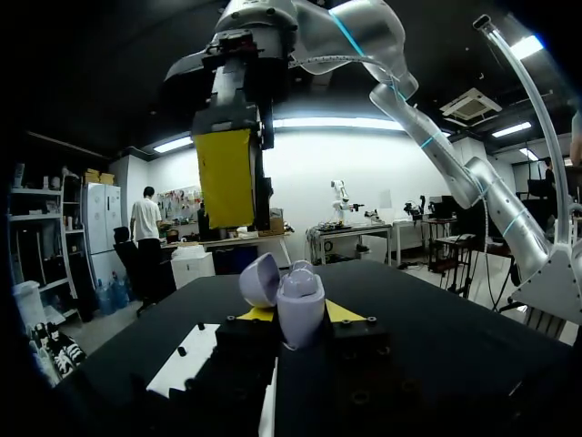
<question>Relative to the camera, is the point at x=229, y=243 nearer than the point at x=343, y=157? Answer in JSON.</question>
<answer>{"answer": true}</answer>
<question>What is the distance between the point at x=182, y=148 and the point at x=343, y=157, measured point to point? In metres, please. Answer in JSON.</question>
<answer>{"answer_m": 3.08}</answer>
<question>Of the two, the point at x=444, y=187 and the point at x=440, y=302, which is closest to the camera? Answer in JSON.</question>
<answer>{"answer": "point at x=440, y=302"}</answer>
